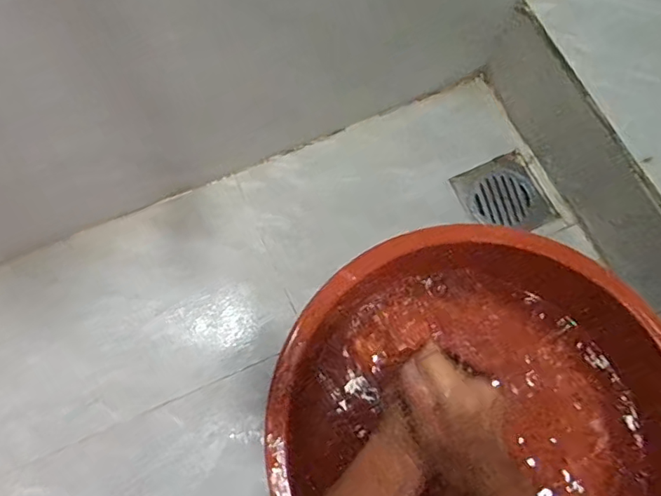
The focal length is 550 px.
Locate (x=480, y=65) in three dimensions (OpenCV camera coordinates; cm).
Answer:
(19.1, -23.3, 72.5)

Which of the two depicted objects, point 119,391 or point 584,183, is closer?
point 119,391

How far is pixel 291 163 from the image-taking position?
0.696m

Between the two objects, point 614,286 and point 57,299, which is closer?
point 614,286

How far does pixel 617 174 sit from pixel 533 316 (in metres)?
0.182

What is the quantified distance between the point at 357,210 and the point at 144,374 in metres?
0.323

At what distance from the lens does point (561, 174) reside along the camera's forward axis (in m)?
0.691

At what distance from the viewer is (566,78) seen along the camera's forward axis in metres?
0.615

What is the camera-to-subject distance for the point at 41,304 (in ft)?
1.961

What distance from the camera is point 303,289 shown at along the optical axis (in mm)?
641

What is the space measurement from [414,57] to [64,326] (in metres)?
0.563

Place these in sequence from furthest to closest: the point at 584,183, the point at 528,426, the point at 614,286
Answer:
the point at 584,183
the point at 528,426
the point at 614,286

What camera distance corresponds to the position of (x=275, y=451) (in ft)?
1.522

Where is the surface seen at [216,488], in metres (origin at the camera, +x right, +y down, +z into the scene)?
(-0.118, 0.249, 0.556)

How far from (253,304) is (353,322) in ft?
0.397

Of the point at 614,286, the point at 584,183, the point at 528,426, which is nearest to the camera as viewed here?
the point at 614,286

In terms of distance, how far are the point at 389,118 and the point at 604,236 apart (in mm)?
296

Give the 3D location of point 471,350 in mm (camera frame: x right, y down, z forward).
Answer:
(148, 108, 588)

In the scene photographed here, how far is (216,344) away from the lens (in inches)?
23.67

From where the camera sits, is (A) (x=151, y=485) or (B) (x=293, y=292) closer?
(A) (x=151, y=485)

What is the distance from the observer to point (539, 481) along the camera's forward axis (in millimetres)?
578

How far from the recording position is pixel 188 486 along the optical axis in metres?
0.555

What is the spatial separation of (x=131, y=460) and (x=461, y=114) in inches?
22.33
